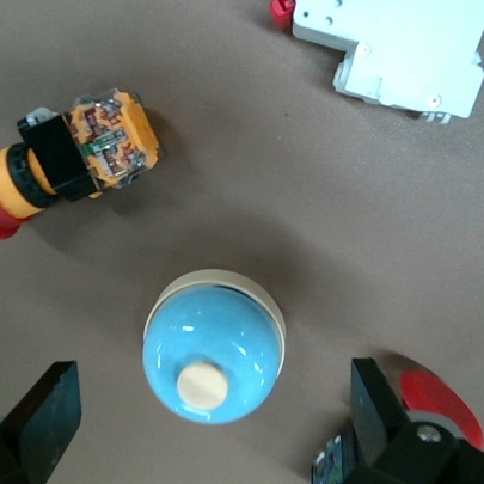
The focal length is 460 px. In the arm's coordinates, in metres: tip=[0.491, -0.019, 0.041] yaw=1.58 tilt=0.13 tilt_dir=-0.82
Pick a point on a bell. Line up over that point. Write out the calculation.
Bell: at (212, 348)
Spot straight below the gripper: (220, 345)
Gap right in the image ≈ -0.003 m
Gap up in the image ≈ -0.001 m
Image right, in the arm's axes = (cos(yaw), sin(yaw)) = (cos(1.58), sin(1.58)) = (-0.009, 1.000)
Image up, in the arm's axes = (-sin(yaw), cos(yaw)) = (-1.000, -0.009)
Move = gap right × image right + gap up × image up = -0.003 × (-0.009, 1.000) + (-0.001) × (-1.000, -0.009) = (0.001, -0.003) m
Target = tip + move = (0.491, -0.019) + (0.001, -0.003) = (0.492, -0.022) m
Length of the move = √(0.001² + (-0.003)²) = 0.003 m
Lined up to begin with (within 0.02 m)? 0.003 < 0.02, so yes
